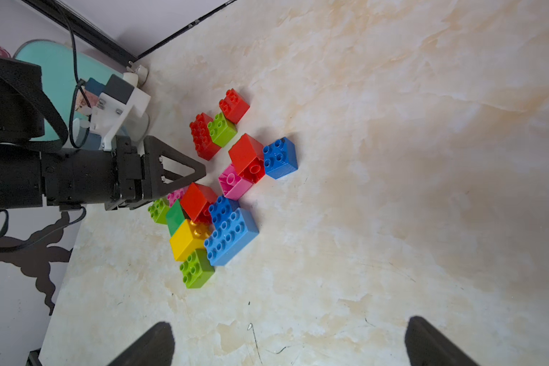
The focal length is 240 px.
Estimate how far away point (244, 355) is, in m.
0.25
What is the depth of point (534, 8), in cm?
18.6
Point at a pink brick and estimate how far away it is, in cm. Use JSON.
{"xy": [234, 185], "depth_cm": 28.6}
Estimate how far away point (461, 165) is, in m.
0.19
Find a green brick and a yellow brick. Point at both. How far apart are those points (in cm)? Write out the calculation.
Green brick: at (196, 268), depth ≈ 28.5 cm
Yellow brick: at (189, 238), depth ≈ 29.2 cm
Gap across the image ≈ 3.4 cm
Depth gap = 29.2 − 28.5 = 0.7 cm
Distance = √(gap across the image² + depth gap²) = √(3.4² + 0.7²) = 3.5 cm
